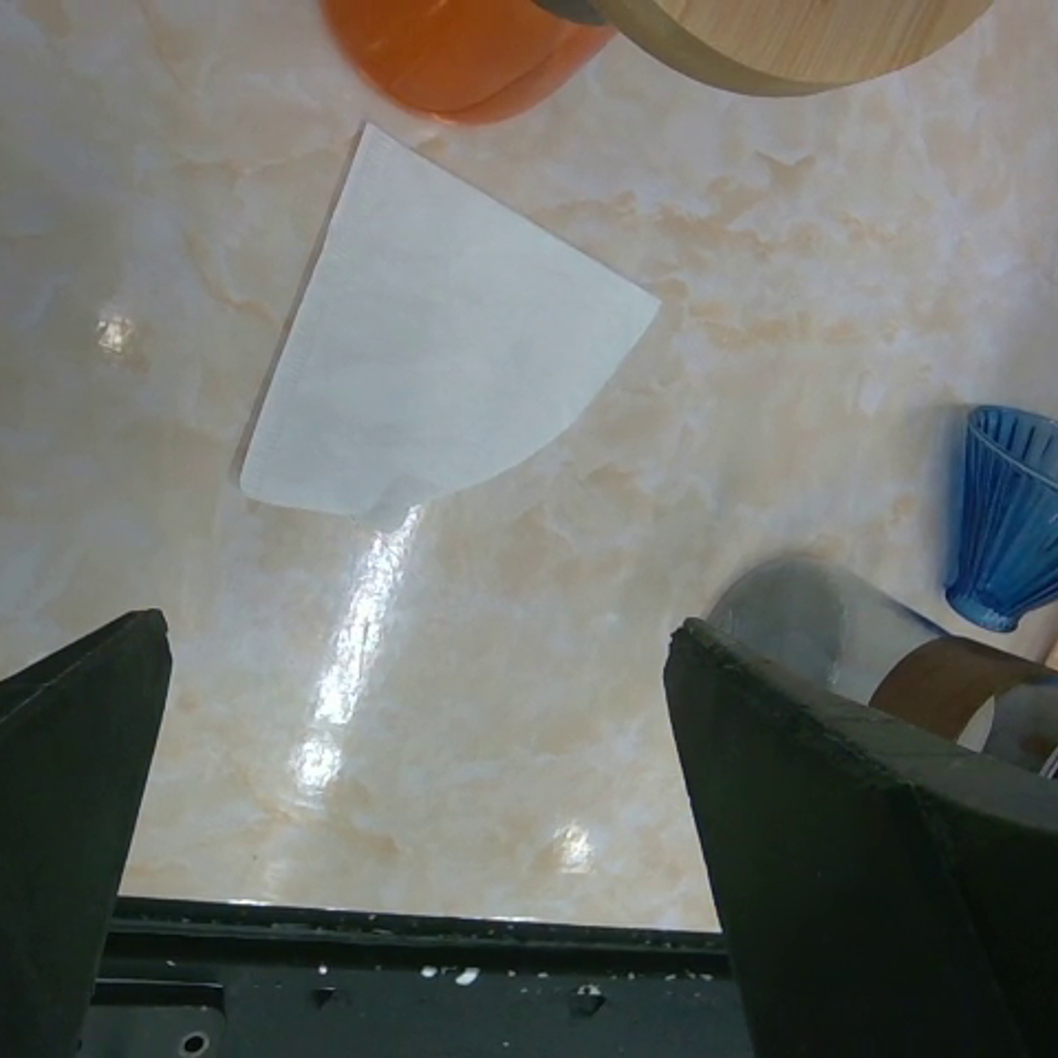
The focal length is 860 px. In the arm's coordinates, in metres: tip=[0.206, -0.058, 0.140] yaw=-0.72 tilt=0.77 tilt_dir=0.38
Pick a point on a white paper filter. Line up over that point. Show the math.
White paper filter: pixel (455, 336)
Where the gripper would land: (249, 517)
Offset right in the picture ~ 0.068 m
Offset up in the picture ~ 0.054 m
Picture right, in the arm's axes = (cos(yaw), sin(yaw)) = (cos(-0.72), sin(-0.72)) = (0.752, -0.659)
Picture up, in the arm's axes = (-sin(yaw), cos(yaw)) = (0.659, 0.752)
Move = offset right * picture right + offset up * picture up = 0.068 * (0.752, -0.659) + 0.054 * (0.659, 0.752) = (0.087, -0.004) m
Goal = tip + move = (0.206, -0.058) + (0.087, -0.004) = (0.293, -0.062) m
Length of the move = sqrt(0.087**2 + (-0.004)**2) = 0.087 m
Lined up before moving (within 0.02 m)? 0.087 >= 0.02, so no
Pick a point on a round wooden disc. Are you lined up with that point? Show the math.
Round wooden disc: pixel (743, 45)
Where the gripper would land: (249, 517)
Offset right in the picture ~ 0.050 m
Offset up in the picture ~ 0.096 m
Picture right, in the arm's axes = (cos(yaw), sin(yaw)) = (cos(-0.72), sin(-0.72)) = (0.752, -0.659)
Picture up, in the arm's axes = (-sin(yaw), cos(yaw)) = (0.659, 0.752)
Move = offset right * picture right + offset up * picture up = 0.050 * (0.752, -0.659) + 0.096 * (0.659, 0.752) = (0.101, 0.039) m
Goal = tip + move = (0.206, -0.058) + (0.101, 0.039) = (0.307, -0.019) m
Length of the move = sqrt(0.101**2 + 0.039**2) = 0.108 m
Lined up (within 0.02 m)? 0.108 >= 0.02, so no
